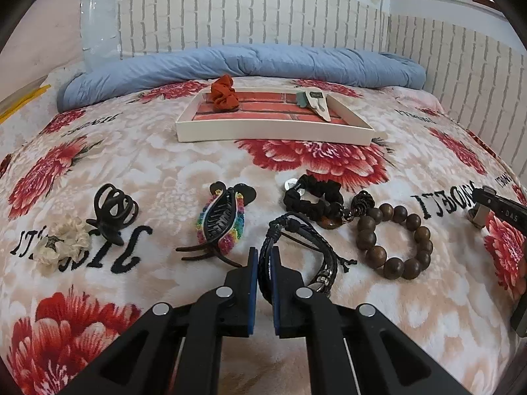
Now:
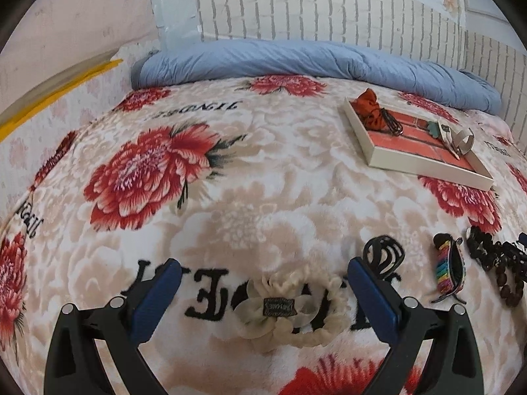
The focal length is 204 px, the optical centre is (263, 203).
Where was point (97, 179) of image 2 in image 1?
[17, 188]
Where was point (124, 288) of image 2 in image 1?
[12, 249]
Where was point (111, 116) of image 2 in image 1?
[37, 138]
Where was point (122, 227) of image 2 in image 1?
[20, 215]
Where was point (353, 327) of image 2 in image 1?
[89, 264]
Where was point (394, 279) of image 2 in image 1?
[144, 232]
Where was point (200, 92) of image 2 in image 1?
[101, 109]
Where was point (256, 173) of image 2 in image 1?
[90, 165]
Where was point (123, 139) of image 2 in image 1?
[39, 156]
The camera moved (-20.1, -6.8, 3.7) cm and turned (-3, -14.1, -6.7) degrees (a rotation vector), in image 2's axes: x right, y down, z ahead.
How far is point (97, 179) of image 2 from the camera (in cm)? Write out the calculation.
Same point in image 1: (17, 188)
Lens distortion: too large to triangulate
Depth ≈ 29.2 cm
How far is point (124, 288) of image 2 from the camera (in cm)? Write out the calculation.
Same point in image 1: (12, 249)
Lens distortion: too large to triangulate
Depth ≈ 15.8 cm
